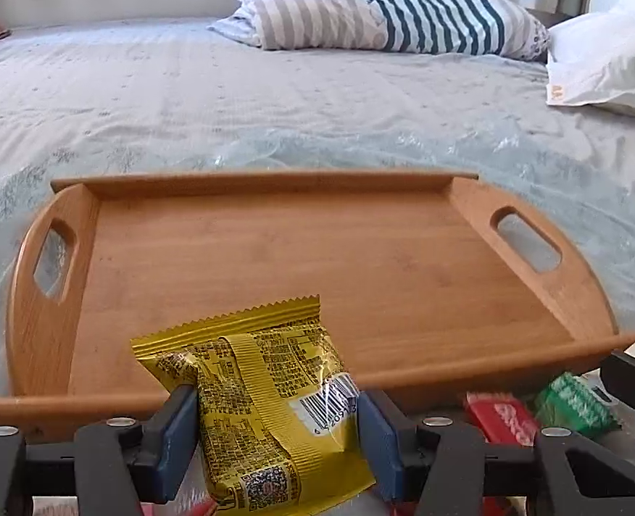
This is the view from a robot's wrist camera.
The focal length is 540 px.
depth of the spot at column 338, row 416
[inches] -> about 5.8 inches
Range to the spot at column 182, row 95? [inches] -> about 29.5 inches
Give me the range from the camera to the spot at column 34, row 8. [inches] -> about 55.6 inches
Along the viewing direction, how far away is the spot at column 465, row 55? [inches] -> about 51.3 inches
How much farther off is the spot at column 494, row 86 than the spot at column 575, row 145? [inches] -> about 12.4 inches
